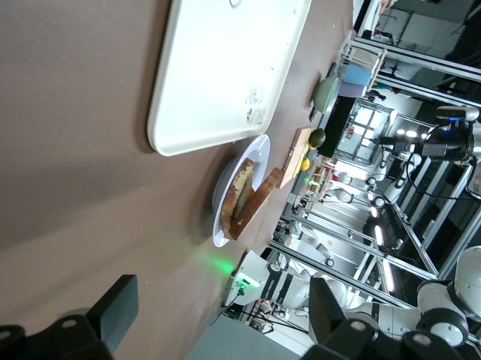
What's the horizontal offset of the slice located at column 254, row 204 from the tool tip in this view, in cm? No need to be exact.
3 cm right
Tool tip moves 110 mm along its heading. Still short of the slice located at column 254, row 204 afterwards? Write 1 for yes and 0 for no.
1
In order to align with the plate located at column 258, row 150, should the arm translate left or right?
right
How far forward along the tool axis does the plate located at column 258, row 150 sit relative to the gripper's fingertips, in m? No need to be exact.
about 0.37 m
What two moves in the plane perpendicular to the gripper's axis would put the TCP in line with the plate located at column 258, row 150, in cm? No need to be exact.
4 cm right, 9 cm up
